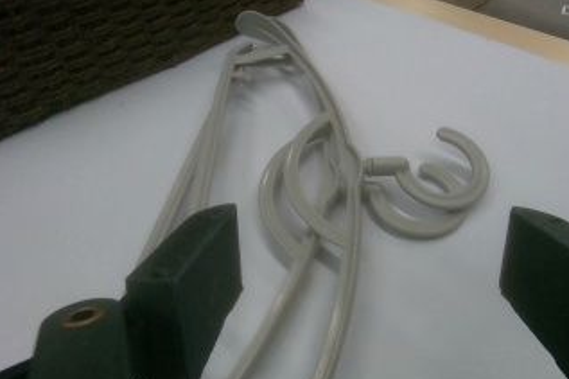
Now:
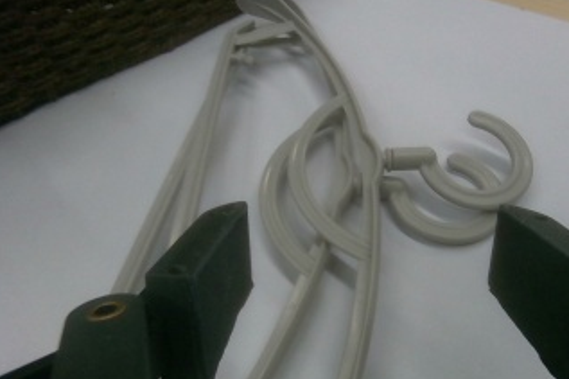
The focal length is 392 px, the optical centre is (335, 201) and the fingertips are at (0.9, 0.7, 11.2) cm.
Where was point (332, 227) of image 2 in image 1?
[322, 222]
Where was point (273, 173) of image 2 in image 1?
[271, 175]
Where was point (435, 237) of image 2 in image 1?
[407, 233]
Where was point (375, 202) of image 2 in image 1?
[357, 202]
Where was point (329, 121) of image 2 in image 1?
[318, 133]
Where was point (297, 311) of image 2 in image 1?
[290, 293]
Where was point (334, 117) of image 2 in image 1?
[323, 130]
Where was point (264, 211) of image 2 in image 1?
[263, 207]
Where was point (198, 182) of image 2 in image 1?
[206, 183]
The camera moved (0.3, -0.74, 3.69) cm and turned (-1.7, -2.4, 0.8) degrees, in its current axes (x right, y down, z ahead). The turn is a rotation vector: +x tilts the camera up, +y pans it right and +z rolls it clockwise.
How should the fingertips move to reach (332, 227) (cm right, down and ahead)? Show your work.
Match in image 1: (322, 222)
Lens distortion: small
Without the rotation = (322, 222) rotated by (1.7, 2.4, -0.8) degrees = (339, 210)
Disparity in y = 210 − 227 = -17 px
Pixels from centre = 210 − 201 = 9 px
Depth = (focal length × move down − pixels from centre × move ahead) / disparity = (392 × (-0.74) − 9 × 3.69) / (-17) = (-290.08 − 33.21) / (-17) = -323.29 / (-17) = 19.0 cm
Right of the camera = (x − centre x) × depth / focal length = (332 − 335) × 19.0 / 392 = -0.1 cm
Down from the camera = (y − centre y) × depth / focal length = (227 − 201) × 19.0 / 392 = 1.3 cm
Offset = (right, down, depth) − fingertips = (-0.1, 1.3, 19.0) − (0.9, 0.7, 11.2) = (-1.0, 0.6, 7.8) cm
Is that point where the fingertips would close? no
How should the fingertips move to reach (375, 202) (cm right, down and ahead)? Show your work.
Match in image 1: (357, 202)
Lens distortion: small
Without the rotation = (357, 202) rotated by (1.7, 2.4, -0.8) degrees = (373, 190)
Disparity in y = 190 − 202 = -12 px
Pixels from centre = 190 − 201 = -11 px
Depth = (focal length × move down − pixels from centre × move ahead) / disparity = (392 × (-0.74) − (-11) × 3.69) / (-12) = (-290.08 − (-40.59)) / (-12) = -249.49 / (-12) = 20.8 cm
Right of the camera = (x − centre x) × depth / focal length = (375 − 335) × 20.8 / 392 = 2.1 cm
Down from the camera = (y − centre y) × depth / focal length = (202 − 201) × 20.8 / 392 = 0.1 cm
Offset = (right, down, depth) − fingertips = (2.1, 0.1, 20.8) − (0.9, 0.7, 11.2) = (1.2, -0.6, 9.6) cm
Is that point where the fingertips would close? no
